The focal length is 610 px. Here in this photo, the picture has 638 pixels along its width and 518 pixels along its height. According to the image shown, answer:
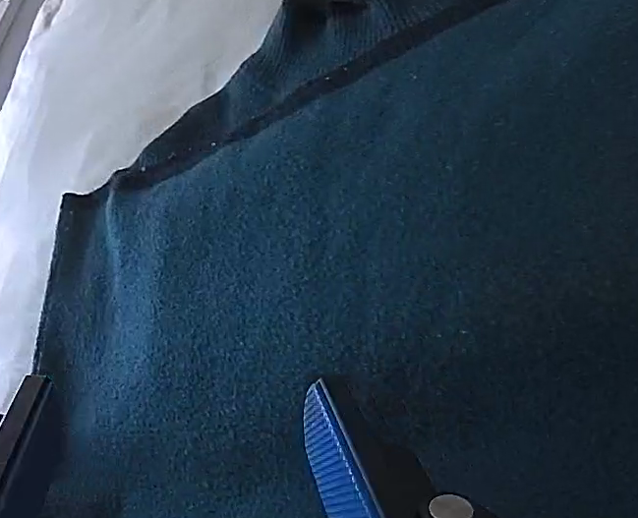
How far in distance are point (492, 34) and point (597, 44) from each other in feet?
0.168

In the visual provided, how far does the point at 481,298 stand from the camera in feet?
0.636

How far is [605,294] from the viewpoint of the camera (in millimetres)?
168

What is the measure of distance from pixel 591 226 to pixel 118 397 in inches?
9.71

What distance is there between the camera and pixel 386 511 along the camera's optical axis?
0.296 feet

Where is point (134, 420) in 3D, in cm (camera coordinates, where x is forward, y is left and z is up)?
(29.3, 9.1, -8.3)

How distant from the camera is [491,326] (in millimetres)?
188

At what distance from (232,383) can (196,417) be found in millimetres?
26

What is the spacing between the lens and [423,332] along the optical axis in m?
0.204

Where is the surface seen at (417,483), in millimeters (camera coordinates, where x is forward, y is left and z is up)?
(99, -18, -38)

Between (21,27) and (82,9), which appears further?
(21,27)

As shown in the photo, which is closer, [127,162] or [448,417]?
[448,417]

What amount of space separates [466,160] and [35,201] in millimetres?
445

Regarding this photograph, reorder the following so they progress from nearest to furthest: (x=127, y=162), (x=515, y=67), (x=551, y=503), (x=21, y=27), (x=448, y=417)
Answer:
(x=551, y=503)
(x=448, y=417)
(x=515, y=67)
(x=127, y=162)
(x=21, y=27)

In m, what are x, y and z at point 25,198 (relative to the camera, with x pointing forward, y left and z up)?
(0.558, 0.292, 0.061)

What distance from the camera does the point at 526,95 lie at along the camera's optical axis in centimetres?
21.4

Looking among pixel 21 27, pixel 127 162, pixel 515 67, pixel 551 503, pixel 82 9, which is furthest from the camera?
pixel 21 27

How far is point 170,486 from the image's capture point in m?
0.261

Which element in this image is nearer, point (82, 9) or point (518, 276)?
point (518, 276)

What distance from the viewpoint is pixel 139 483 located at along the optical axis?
0.902 feet

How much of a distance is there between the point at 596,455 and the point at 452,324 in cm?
6.6

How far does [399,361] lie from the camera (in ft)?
0.677
